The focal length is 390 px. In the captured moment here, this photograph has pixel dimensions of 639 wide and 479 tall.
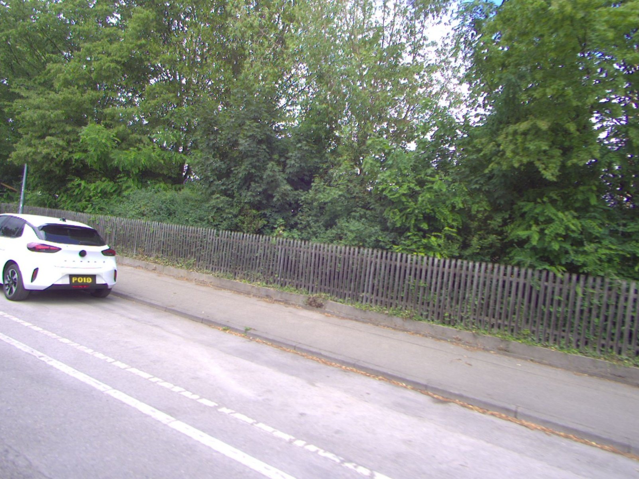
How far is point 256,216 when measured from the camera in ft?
34.7

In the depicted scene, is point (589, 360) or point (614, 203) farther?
point (614, 203)

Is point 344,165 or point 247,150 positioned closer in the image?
point 247,150

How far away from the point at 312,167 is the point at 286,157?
0.80 meters

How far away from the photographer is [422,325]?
760 cm

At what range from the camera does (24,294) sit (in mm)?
6516

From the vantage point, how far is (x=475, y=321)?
23.8ft

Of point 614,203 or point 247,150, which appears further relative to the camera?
point 247,150

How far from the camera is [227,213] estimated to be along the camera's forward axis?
10854 mm

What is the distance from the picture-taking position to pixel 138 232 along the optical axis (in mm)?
12461

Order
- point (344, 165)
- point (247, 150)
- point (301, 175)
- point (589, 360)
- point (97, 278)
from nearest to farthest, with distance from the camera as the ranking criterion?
point (589, 360) < point (97, 278) < point (247, 150) < point (344, 165) < point (301, 175)

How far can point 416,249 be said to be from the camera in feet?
26.6

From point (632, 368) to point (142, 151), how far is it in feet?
47.4

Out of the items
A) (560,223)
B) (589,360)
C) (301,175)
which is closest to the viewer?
(589,360)

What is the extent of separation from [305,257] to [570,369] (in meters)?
5.40

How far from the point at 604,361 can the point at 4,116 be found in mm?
22701

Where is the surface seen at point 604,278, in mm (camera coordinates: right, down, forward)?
(4898, 651, 6920)

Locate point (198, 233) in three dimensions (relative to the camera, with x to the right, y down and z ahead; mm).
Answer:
(-3402, -153, 10985)

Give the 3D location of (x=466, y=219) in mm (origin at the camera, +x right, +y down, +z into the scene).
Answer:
(2871, -370, 7832)

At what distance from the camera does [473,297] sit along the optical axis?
23.9ft

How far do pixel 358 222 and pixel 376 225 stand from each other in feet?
1.64

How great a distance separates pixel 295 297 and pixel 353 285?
147cm

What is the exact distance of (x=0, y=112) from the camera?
57.2ft
